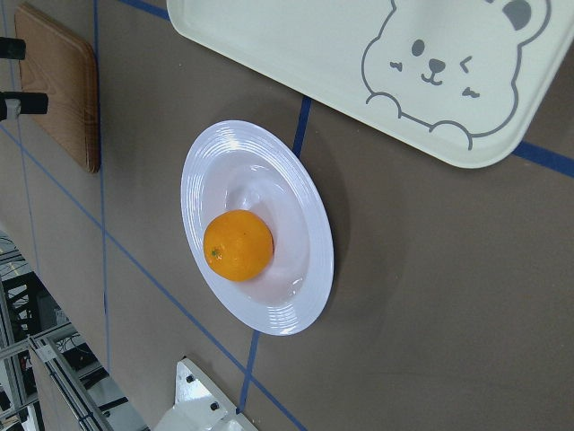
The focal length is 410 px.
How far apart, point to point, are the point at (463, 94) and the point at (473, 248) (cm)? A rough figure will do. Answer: Approx. 11 cm
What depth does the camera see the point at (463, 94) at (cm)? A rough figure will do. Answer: Approx. 27 cm
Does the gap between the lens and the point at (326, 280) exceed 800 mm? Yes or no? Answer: No
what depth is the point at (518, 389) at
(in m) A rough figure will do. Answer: Approx. 0.30 m
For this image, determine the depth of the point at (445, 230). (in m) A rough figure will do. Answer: Approx. 0.31 m
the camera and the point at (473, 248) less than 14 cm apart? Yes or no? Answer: No
